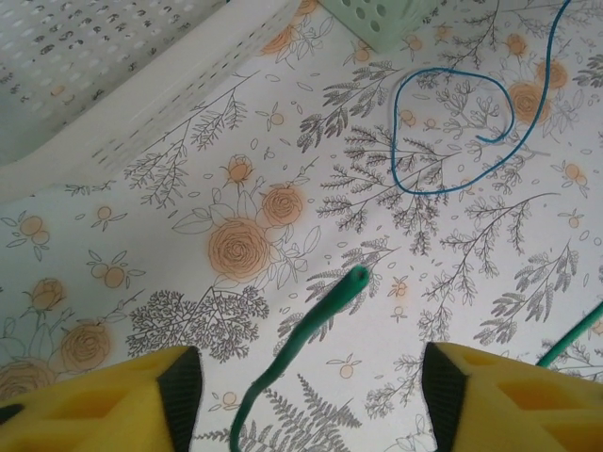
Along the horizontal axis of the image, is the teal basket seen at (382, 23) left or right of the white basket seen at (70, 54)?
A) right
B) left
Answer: A
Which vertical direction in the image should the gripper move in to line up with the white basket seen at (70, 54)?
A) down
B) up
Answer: B
